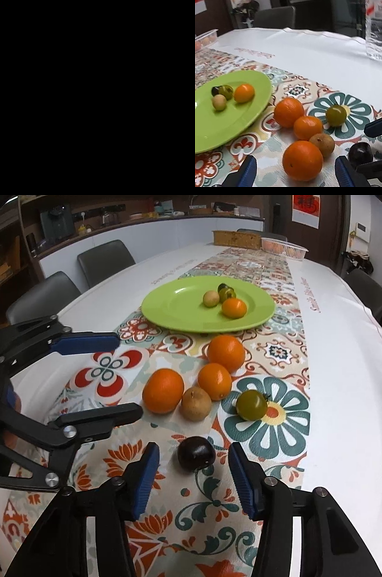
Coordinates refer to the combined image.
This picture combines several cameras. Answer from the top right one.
Question: I want to know how far the green tomato seen at <336, 115> is from the camera. Give it in cm.
Answer: 18.8 centimetres

Question: What's the depth to the green plate seen at <199, 128>? Give it in cm.
Answer: 24.1 centimetres

Question: Figure out whether the spot at <215, 84> or the white tablecloth seen at <323, 53> is nearer the camera.
Answer: the spot at <215, 84>

Question: Of the small orange seen at <243, 93> and the brown longan seen at <322, 145>, which one is farther from the camera?
Answer: the small orange

Question: How far does the pale longan seen at <219, 102> lie from the point of view of this shot? Give it in cm.
Answer: 26.0 centimetres

Question: What depth does the camera see the spot at <343, 156> at? Give it in cm.
Answer: 10.6 centimetres

Question: Depth estimate for the spot at <303, 104>, please. Give it in cm.
Answer: 24.9 centimetres

